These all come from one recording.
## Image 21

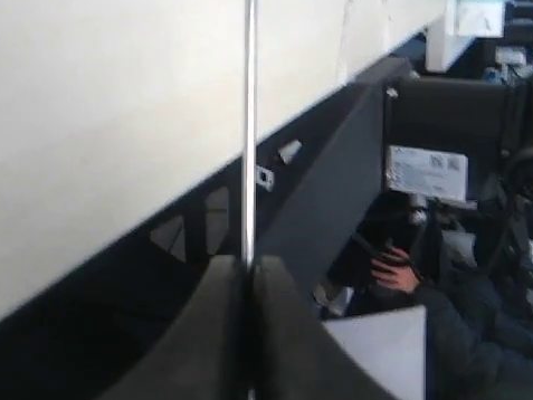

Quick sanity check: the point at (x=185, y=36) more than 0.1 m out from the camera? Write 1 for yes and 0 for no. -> 1
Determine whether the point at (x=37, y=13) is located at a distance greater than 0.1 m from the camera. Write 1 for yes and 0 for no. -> 1
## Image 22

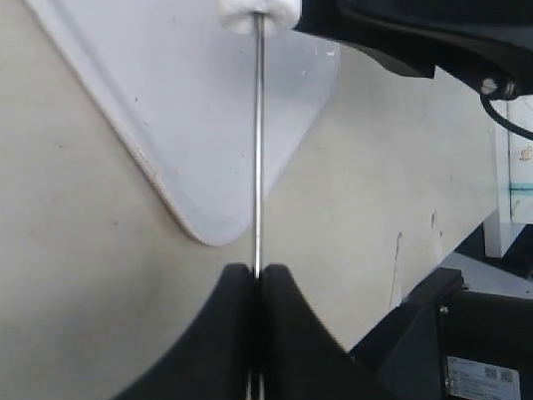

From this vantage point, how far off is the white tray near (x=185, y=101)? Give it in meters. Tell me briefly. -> The white tray near (x=185, y=101) sits about 0.231 m away.
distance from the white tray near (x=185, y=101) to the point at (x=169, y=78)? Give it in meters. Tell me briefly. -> It comes to 0.014 m.
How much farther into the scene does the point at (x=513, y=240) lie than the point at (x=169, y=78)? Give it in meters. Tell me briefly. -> I'd say 0.663 m.
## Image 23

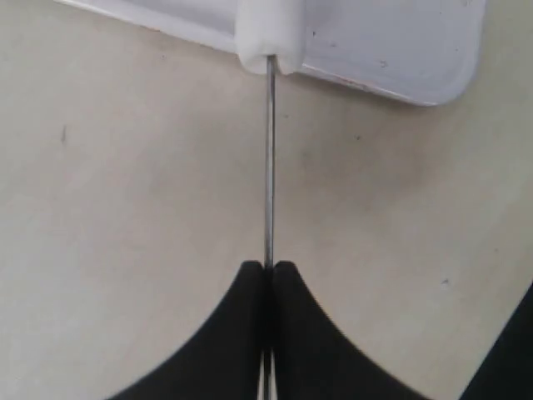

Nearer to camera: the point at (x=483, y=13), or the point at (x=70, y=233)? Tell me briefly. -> The point at (x=70, y=233), by the look of it.
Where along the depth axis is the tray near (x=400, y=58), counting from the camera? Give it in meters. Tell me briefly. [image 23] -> The tray near (x=400, y=58) sits about 0.201 m away.
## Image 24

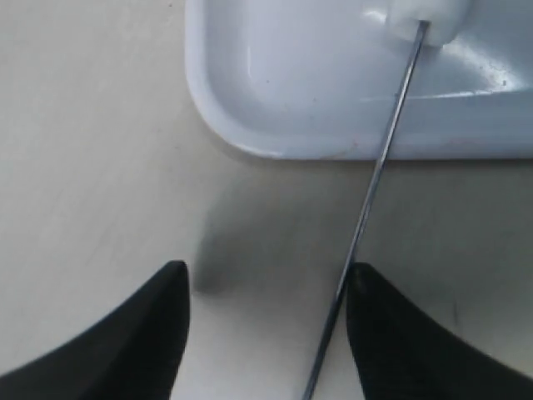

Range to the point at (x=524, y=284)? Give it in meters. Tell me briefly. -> I'd estimate 0.120 m.
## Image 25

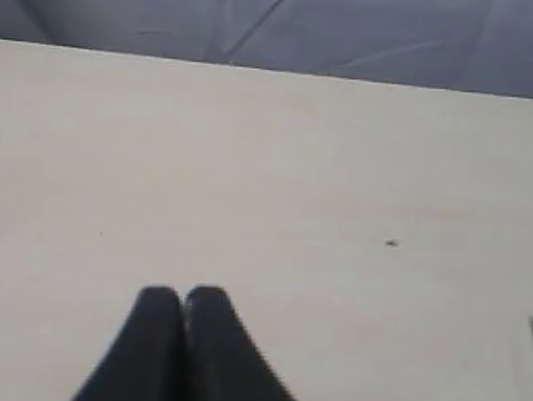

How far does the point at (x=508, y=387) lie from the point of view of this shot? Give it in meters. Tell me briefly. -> That's 0.469 m.
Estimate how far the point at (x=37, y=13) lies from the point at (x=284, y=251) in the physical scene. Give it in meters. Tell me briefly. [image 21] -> 0.279 m or so.
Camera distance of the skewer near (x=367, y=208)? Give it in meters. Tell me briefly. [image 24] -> About 0.131 m.
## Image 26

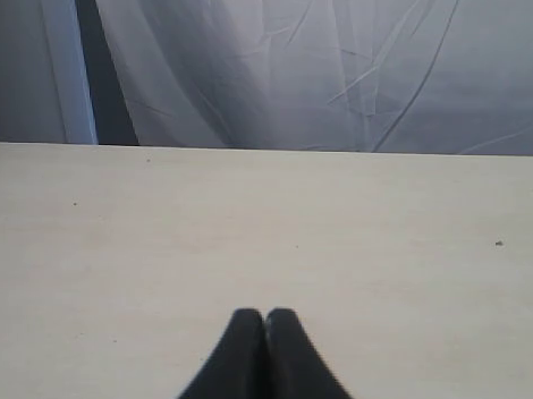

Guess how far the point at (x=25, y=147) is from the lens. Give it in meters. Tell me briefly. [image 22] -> The depth is 0.168 m.
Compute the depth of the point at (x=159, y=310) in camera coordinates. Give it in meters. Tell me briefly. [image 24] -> Depth: 0.090 m.
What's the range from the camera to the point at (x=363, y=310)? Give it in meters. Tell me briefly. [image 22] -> Its depth is about 0.391 m.
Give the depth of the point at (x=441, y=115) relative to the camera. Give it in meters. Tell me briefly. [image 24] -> Its depth is about 0.123 m.
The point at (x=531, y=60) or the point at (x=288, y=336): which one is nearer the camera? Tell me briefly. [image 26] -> That's the point at (x=288, y=336).
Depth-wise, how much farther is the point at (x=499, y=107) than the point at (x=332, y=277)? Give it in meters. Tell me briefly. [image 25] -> 0.244 m, approximately.
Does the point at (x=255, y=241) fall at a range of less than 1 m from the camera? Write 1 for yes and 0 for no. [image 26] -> 1
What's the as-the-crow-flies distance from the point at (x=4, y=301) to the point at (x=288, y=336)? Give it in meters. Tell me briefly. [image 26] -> My estimate is 0.418 m.
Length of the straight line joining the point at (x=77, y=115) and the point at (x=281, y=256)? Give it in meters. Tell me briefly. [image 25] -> 0.201 m
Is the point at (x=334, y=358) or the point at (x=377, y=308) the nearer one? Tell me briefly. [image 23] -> The point at (x=334, y=358), by the look of it.
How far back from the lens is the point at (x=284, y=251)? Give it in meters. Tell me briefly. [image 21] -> Around 0.406 m.
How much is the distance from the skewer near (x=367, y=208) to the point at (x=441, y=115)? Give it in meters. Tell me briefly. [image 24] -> 0.036 m
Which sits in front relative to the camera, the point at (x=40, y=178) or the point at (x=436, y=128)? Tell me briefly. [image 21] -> The point at (x=40, y=178) is the nearer one.
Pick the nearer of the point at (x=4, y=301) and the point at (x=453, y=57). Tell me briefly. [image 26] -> the point at (x=4, y=301)
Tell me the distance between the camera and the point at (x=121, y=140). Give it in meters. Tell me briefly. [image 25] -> 0.577 m.
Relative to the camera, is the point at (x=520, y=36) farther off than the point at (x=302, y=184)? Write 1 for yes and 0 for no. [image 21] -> 1
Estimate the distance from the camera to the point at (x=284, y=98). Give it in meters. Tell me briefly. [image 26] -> The point at (x=284, y=98) sits about 0.934 m away.
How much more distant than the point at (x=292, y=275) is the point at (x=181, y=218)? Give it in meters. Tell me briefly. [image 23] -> About 0.063 m.
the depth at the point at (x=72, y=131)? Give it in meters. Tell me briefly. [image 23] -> It's 0.158 m away.
